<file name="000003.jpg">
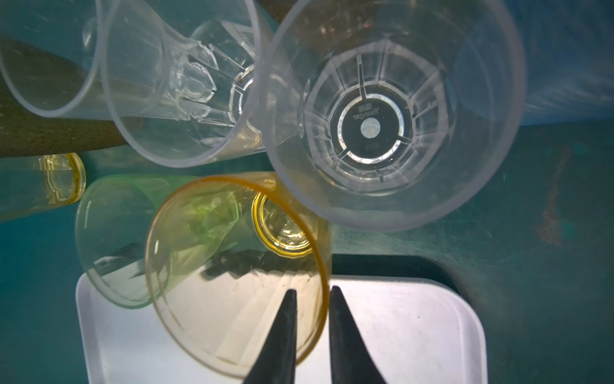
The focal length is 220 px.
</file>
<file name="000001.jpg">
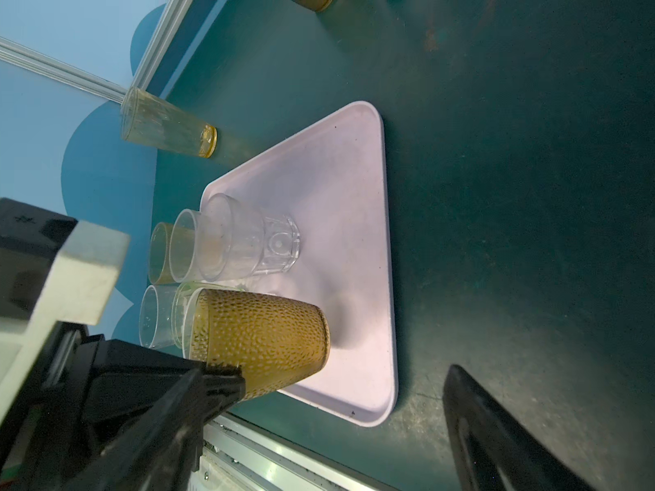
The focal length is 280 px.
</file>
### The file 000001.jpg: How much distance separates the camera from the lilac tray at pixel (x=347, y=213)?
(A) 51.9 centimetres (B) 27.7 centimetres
(B) 27.7 centimetres

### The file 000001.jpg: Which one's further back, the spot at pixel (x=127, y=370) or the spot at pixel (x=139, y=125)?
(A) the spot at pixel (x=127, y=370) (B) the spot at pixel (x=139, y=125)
(B) the spot at pixel (x=139, y=125)

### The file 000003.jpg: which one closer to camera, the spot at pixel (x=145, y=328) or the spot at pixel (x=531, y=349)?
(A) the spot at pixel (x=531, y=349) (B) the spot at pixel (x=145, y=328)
(A) the spot at pixel (x=531, y=349)

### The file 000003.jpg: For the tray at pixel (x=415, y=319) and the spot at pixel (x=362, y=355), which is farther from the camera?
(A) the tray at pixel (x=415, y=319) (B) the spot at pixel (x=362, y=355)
(A) the tray at pixel (x=415, y=319)

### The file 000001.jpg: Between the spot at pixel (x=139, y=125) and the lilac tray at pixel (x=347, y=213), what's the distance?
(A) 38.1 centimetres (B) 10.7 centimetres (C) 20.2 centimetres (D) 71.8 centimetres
(A) 38.1 centimetres

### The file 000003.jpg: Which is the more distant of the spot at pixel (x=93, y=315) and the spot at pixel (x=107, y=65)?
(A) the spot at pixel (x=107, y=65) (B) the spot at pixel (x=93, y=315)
(B) the spot at pixel (x=93, y=315)

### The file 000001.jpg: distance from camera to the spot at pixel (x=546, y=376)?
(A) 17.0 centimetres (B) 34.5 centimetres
(A) 17.0 centimetres

